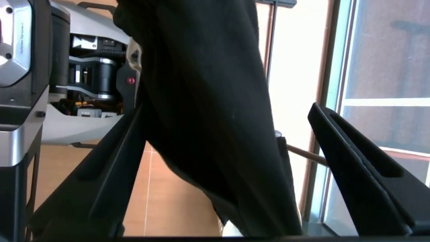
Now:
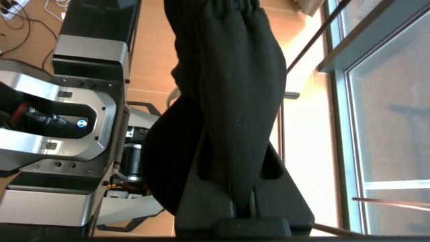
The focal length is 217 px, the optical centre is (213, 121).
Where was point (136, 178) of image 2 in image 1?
[107, 96]
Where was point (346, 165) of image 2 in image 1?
[330, 85]
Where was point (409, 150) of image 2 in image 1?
[399, 74]
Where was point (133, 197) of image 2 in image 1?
[107, 116]
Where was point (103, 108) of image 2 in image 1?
[9, 10]
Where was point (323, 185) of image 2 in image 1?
[304, 105]
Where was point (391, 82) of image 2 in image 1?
out of view
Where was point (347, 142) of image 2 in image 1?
[337, 61]
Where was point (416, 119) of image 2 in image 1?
[419, 38]
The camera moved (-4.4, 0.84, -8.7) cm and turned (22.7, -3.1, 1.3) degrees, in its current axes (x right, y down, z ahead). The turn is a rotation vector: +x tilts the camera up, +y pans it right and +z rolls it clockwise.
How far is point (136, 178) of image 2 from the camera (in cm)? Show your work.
Same point in image 1: (107, 96)
Lens distortion: small
Corrected for the turn = (107, 96) rotated by (-22.7, 3.1, -1.3) degrees = (118, 186)
Parallax in x = 118 - 136 = -18 px
Pixels from centre = 118 - 213 = -95 px
Depth = (focal length * move right - pixels from centre * move ahead) / parallax = (217 * (-4.4) - (-95) * (-8.7)) / (-18) = (-954.8 - 826.5) / (-18) = -1781.3 / (-18) = 99.0 cm
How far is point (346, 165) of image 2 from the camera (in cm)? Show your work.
Same point in image 1: (330, 85)
Lens distortion: small
Corrected for the turn = (330, 85) rotated by (-22.7, 3.1, -1.3) degrees = (347, 170)
Parallax in y = 170 - 165 = 5 px, too small to triangulate
Depth ~ 125.8 cm
